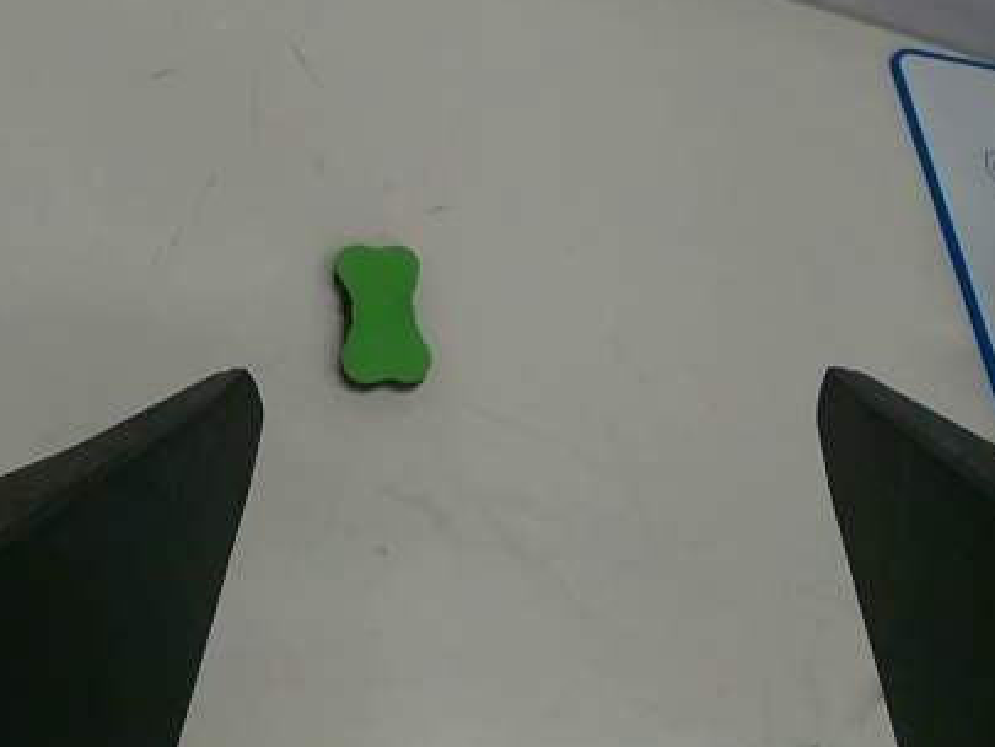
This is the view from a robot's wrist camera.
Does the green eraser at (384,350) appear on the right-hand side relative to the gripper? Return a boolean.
False
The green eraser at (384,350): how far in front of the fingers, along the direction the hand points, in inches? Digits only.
6.7
